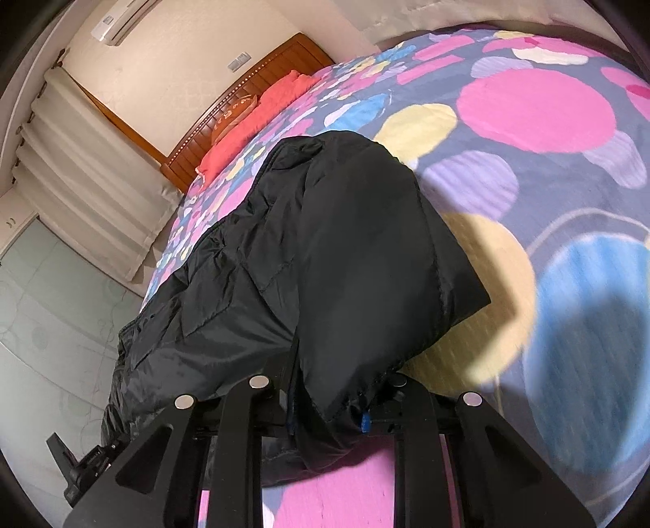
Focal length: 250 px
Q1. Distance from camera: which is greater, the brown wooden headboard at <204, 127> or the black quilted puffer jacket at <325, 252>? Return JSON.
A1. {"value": "brown wooden headboard"}

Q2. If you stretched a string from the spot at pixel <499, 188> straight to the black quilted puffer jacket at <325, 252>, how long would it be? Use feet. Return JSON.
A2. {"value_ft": 0.4}

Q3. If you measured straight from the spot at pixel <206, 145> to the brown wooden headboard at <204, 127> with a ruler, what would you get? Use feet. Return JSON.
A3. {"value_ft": 0.5}

